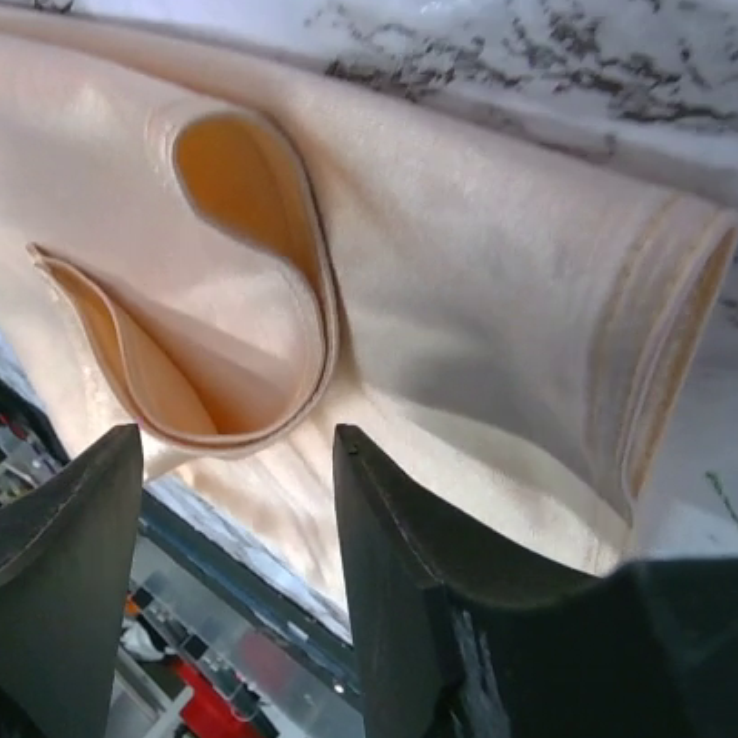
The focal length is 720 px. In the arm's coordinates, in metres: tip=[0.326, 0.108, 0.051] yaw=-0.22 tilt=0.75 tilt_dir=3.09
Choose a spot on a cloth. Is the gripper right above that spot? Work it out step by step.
Cloth: pixel (500, 308)
Spot straight below the gripper: (314, 364)
Offset right in the image ≈ 0.032 m
Offset up in the image ≈ 0.046 m
Image right, in the arm's axes = (cos(yaw), sin(yaw)) = (cos(-0.22), sin(-0.22)) = (0.976, -0.218)
Image up, in the arm's axes = (-sin(yaw), cos(yaw)) = (0.218, 0.976)
Move = offset right * image right + offset up * image up = 0.032 * (0.976, -0.218) + 0.046 * (0.218, 0.976) = (0.041, 0.038) m
New position = tip + move = (0.326, 0.108) + (0.041, 0.038) = (0.367, 0.146) m
Distance to move = sqrt(0.041^2 + 0.038^2) = 0.056 m
Lined up (within 0.02 m)? 0.056 >= 0.02, so no
